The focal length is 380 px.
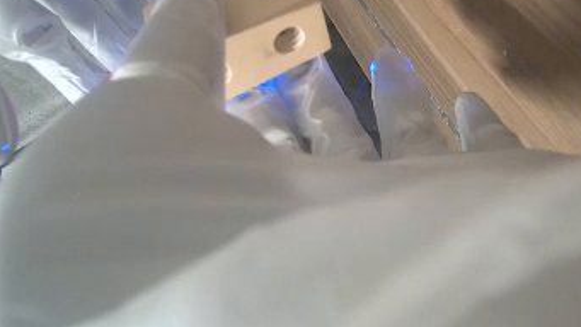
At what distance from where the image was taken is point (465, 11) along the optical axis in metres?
0.193

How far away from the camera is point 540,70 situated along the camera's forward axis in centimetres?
15.5

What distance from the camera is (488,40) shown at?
0.610ft

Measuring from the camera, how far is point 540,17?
0.137 metres

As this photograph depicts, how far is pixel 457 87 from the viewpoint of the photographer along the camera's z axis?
0.865 ft

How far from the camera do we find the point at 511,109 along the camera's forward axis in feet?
0.658

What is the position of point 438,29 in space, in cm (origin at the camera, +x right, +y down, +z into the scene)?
(10.2, -8.5, 24.4)

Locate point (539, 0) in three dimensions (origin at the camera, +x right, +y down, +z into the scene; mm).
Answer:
(98, -59, 132)

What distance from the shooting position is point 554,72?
146 millimetres

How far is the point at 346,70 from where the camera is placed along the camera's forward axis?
70.1 cm

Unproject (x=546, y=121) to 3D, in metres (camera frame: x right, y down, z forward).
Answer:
(0.127, -0.019, 0.172)

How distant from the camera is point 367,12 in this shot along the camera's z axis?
1.356 ft
